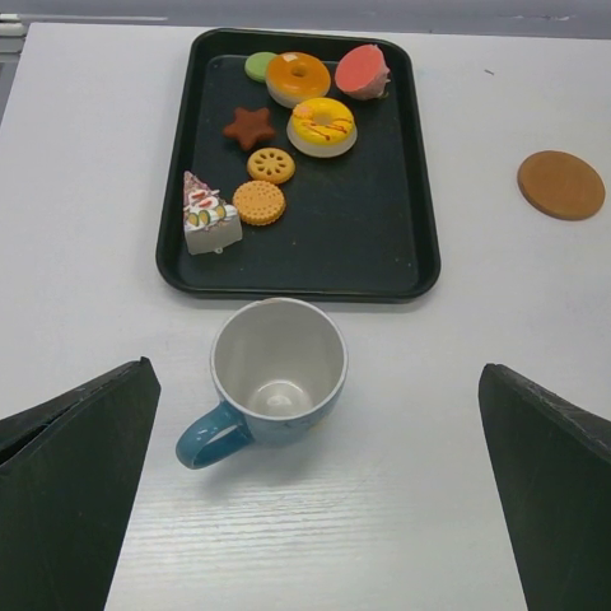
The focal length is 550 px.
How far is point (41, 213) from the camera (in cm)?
48.5
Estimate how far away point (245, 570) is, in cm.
36.6
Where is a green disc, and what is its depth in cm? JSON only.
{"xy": [260, 64], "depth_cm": 58.9}
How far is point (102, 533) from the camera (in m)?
0.115
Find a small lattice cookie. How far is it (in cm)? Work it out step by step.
Position in the image: (271, 164)
Edges: (249, 160), (295, 170)
Apparent span = √((295 − 249)² + (170 − 160)²) = 47 px
Real span ≈ 4.5 cm
Depth = focal length × real span / apparent span = 550 × 4.5 / 47 = 52.7 cm
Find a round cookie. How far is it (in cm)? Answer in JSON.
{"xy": [259, 201], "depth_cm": 50.3}
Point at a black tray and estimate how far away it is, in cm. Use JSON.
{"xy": [425, 191], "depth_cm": 52.0}
